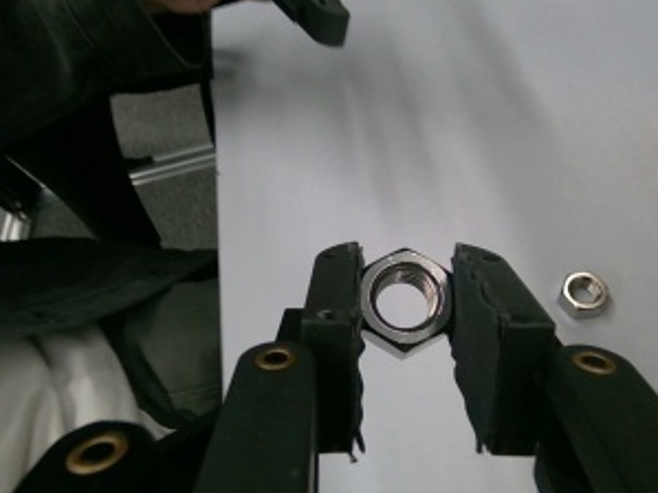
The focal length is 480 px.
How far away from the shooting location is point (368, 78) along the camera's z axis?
0.36 metres

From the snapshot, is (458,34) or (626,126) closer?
(626,126)

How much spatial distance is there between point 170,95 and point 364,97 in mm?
1129

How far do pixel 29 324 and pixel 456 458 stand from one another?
0.916 ft

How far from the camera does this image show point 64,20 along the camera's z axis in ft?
0.97

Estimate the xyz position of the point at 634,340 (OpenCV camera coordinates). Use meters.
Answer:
(0.149, 0.045, 0.222)

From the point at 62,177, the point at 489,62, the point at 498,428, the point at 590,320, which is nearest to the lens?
the point at 498,428

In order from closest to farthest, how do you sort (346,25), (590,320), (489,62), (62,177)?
(346,25) < (590,320) < (489,62) < (62,177)

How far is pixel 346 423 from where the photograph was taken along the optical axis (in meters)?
0.07

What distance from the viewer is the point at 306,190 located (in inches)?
12.46

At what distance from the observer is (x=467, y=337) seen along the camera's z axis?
8.4 cm

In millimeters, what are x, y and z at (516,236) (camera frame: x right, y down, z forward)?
(107, -6, 266)

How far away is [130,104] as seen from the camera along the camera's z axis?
1355 mm

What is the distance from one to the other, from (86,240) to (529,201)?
398 millimetres

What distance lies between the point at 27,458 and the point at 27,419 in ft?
0.07

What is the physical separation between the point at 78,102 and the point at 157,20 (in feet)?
0.26

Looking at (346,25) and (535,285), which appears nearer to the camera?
(346,25)

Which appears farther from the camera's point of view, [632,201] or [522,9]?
[522,9]

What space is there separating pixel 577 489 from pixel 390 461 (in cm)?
17.8

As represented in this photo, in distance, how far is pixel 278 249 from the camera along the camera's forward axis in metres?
0.30

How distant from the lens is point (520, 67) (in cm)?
33.1

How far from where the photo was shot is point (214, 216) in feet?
3.65

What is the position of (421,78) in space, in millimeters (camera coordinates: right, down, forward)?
(68, -123, 346)
